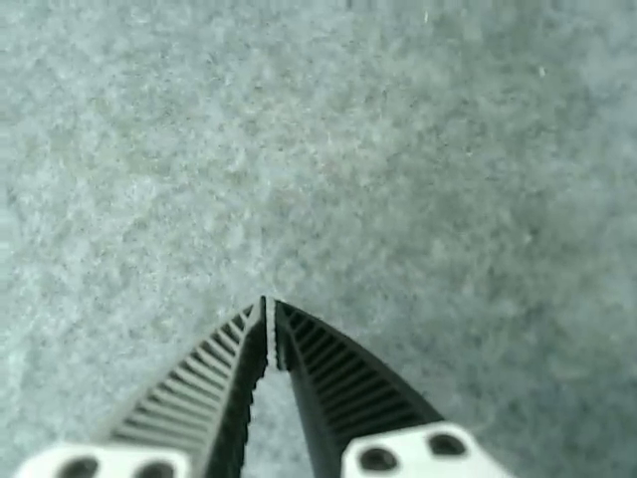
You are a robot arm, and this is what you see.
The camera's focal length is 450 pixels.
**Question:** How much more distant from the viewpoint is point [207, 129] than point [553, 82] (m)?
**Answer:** 0.028 metres

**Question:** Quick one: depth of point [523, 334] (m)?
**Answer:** 0.128 metres

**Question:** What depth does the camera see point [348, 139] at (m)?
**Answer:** 0.149 metres

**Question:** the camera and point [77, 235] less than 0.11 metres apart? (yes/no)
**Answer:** No

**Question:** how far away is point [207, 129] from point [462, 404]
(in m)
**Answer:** 0.124 metres

